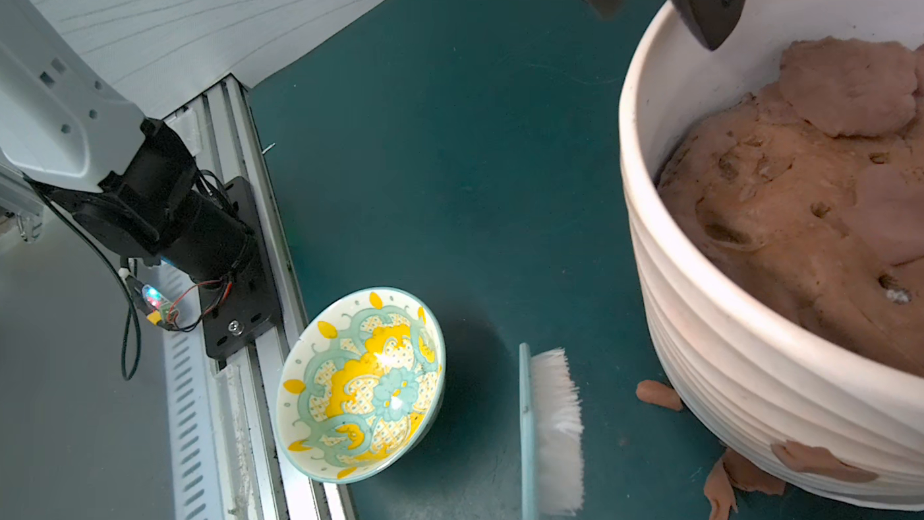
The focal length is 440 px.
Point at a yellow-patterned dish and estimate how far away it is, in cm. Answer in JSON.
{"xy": [366, 366], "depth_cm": 33.5}
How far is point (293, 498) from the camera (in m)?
0.324
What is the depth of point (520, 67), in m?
0.466
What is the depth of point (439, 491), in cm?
29.8
